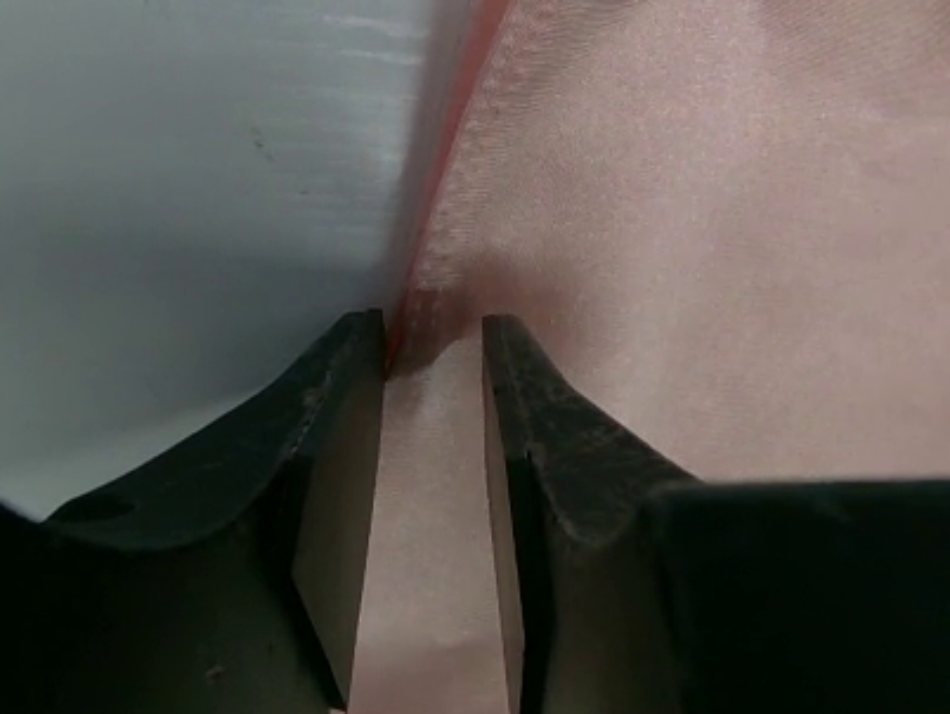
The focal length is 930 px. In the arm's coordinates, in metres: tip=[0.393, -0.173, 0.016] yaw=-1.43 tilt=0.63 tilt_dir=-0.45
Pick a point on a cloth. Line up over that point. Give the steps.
Cloth: at (828, 154)
Where the gripper would land: (422, 321)
Gap right in the picture ~ 0.081 m
Gap up in the picture ~ 0.019 m
Picture right, in the arm's axes = (cos(yaw), sin(yaw)) = (cos(-1.43), sin(-1.43)) = (0.140, -0.990)
Picture up, in the arm's axes = (-sin(yaw), cos(yaw)) = (0.990, 0.140)
Move = gap right * picture right + gap up * picture up = 0.081 * (0.140, -0.990) + 0.019 * (0.990, 0.140) = (0.030, -0.078) m
Goal = tip + move = (0.393, -0.173) + (0.030, -0.078) = (0.423, -0.251) m
Distance to move = sqrt(0.030**2 + (-0.078)**2) = 0.084 m
Lined up to begin with (within 0.02 m)? 0.084 >= 0.02, so no
